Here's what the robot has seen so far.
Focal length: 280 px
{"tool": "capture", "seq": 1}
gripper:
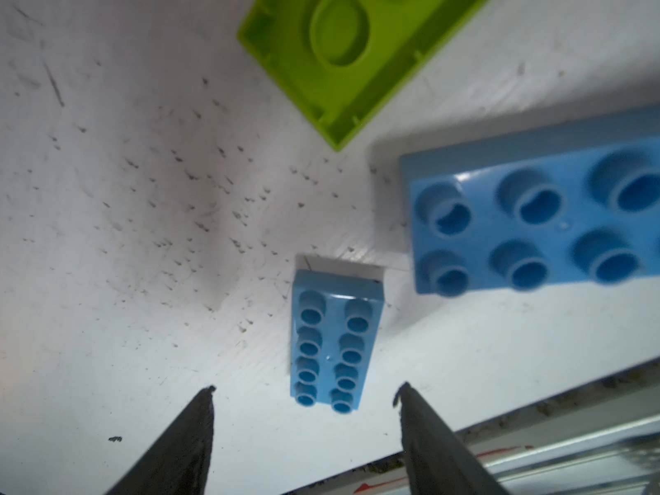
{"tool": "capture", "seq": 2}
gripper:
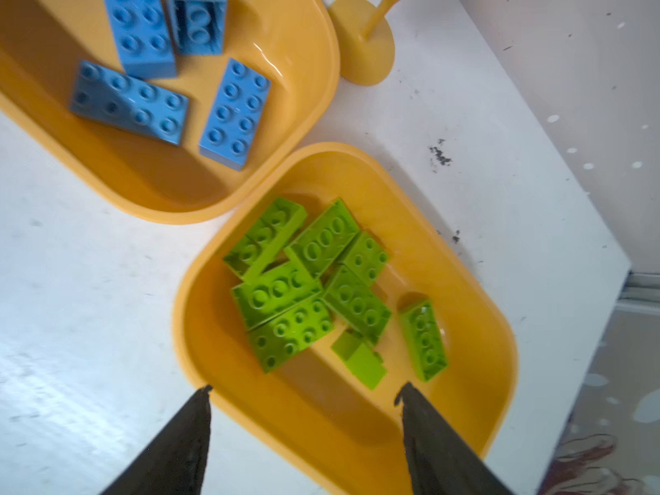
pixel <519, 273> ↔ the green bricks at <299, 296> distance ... 267 mm
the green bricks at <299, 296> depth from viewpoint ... 216 mm
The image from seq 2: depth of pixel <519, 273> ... 337 mm
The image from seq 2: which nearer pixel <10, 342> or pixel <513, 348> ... Pixel <10, 342>
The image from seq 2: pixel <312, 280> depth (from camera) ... 201 mm
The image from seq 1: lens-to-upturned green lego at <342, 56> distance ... 60 mm
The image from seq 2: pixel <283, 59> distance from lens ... 207 mm
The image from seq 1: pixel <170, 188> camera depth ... 91 mm
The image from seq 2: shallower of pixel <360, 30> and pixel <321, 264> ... Pixel <321, 264>
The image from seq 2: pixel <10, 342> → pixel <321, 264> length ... 201 mm
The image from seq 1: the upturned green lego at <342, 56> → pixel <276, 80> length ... 15 mm
